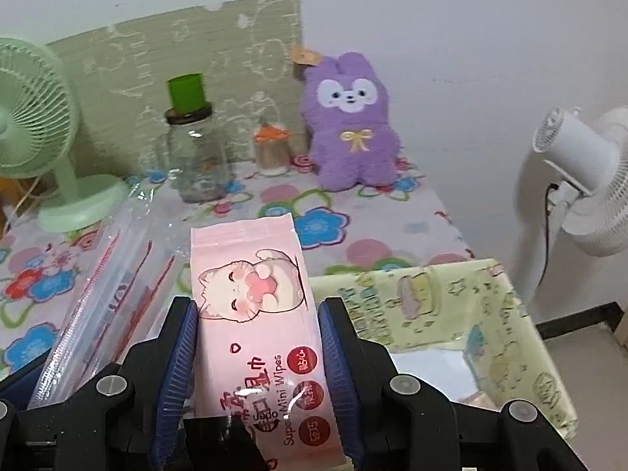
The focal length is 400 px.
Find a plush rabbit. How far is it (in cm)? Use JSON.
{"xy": [345, 107], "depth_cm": 56.2}
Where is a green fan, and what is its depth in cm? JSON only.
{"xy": [12, 112], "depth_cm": 44.8}
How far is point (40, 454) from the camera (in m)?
0.061
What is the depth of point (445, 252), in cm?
42.5
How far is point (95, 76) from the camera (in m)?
0.653
